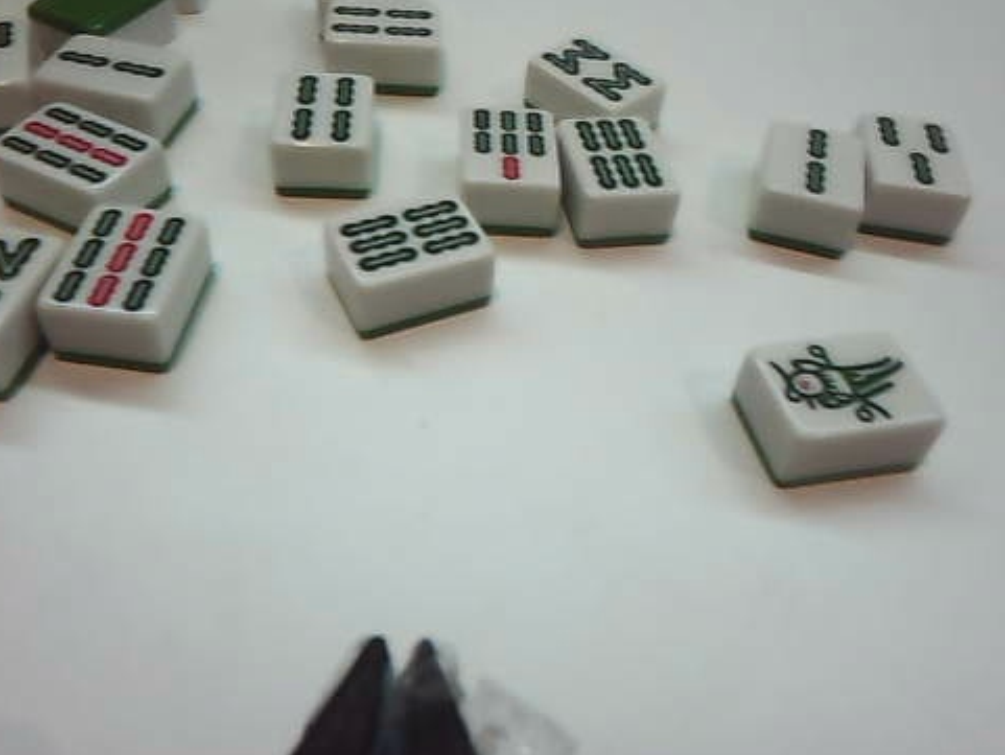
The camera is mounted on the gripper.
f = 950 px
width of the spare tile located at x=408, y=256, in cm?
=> 4.8 centimetres
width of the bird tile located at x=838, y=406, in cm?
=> 4.9 centimetres
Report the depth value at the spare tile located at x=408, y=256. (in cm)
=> 27.5 centimetres
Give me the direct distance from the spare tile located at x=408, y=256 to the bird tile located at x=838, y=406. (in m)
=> 0.124 metres
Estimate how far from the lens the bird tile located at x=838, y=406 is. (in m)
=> 0.246 metres
